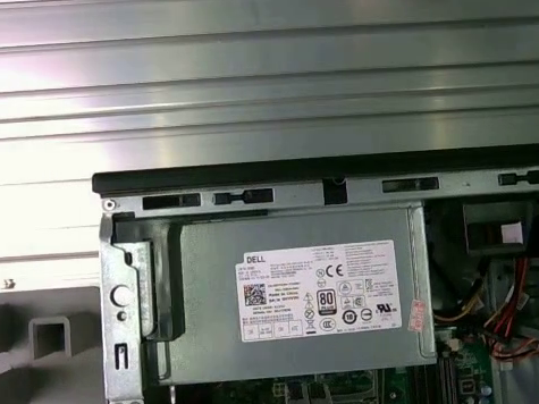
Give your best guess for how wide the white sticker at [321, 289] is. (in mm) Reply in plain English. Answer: Side to side, the width of the white sticker at [321, 289] is about 42 mm.
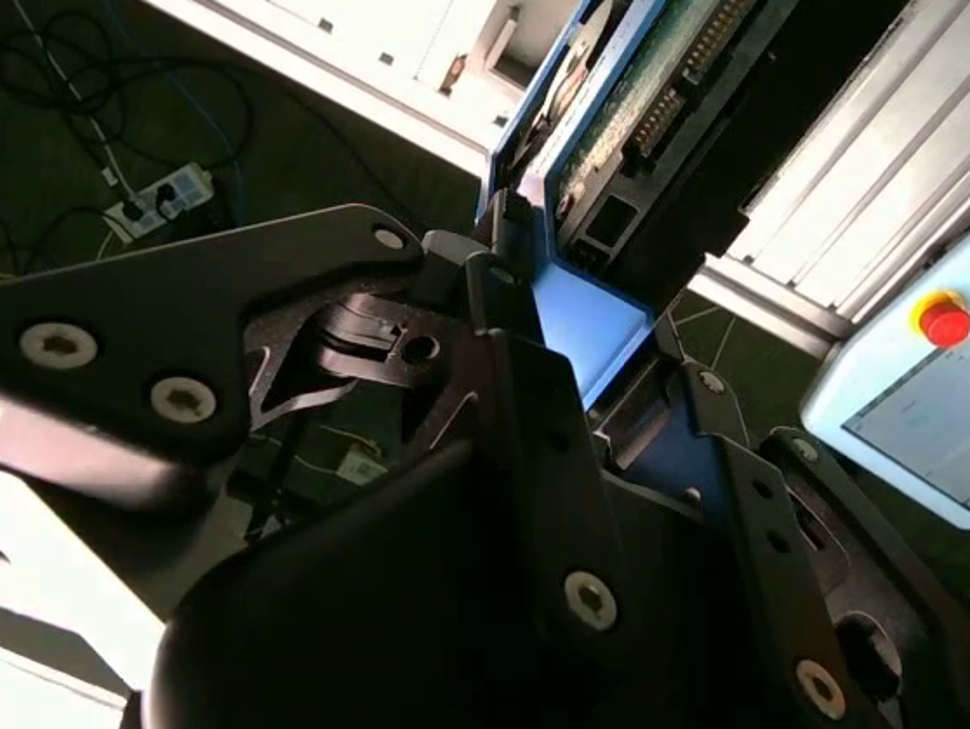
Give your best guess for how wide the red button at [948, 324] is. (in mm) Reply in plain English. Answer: Side to side, the width of the red button at [948, 324] is about 29 mm.
